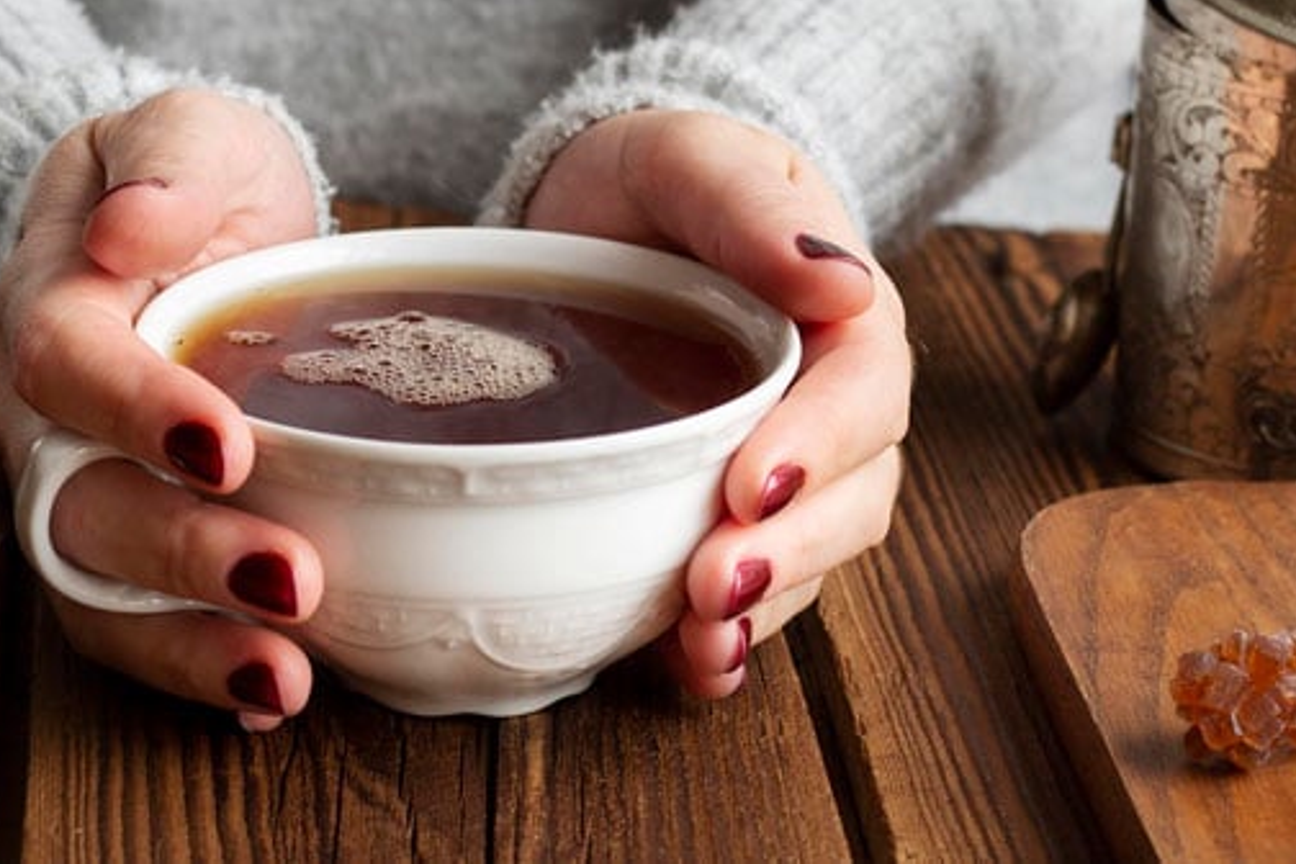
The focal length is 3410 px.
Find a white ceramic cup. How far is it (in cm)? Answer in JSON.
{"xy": [464, 515], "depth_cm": 52.2}
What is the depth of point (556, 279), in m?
0.591
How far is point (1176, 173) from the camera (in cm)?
64.8
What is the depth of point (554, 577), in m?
0.529
